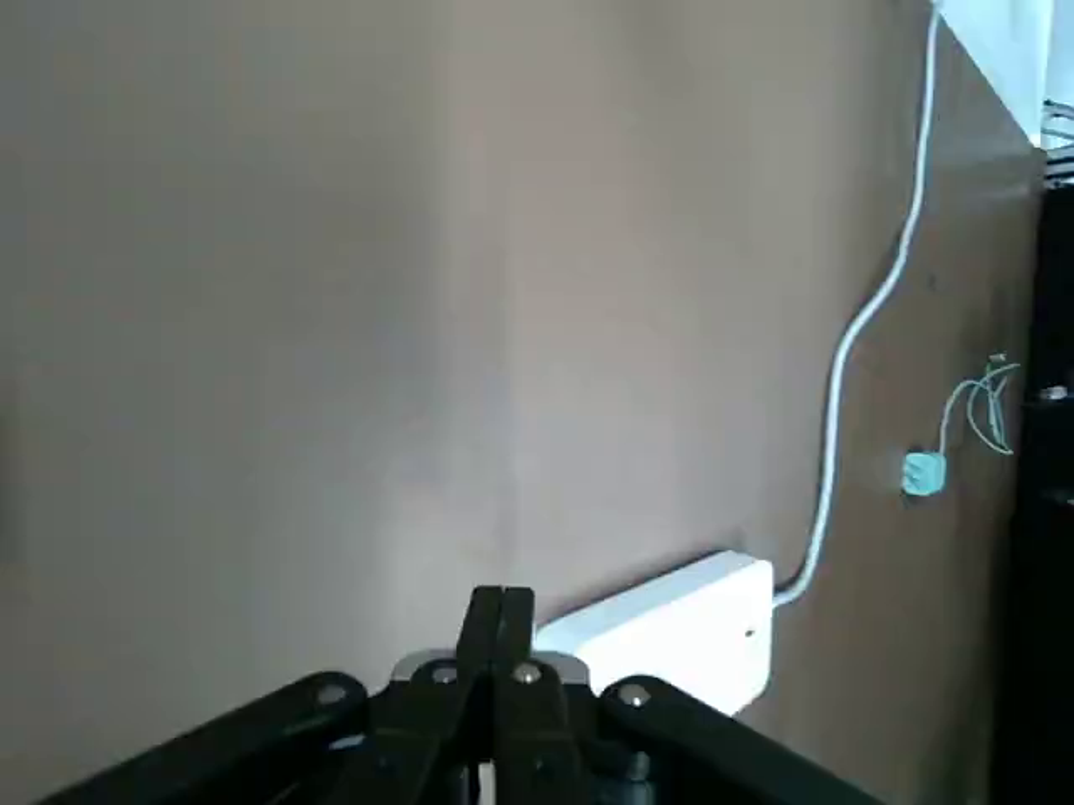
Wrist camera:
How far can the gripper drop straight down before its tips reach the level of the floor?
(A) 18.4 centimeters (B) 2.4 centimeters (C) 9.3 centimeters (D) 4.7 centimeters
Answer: C
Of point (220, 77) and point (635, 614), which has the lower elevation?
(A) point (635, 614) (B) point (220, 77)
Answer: B
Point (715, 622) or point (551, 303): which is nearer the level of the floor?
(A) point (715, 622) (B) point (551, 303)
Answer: B
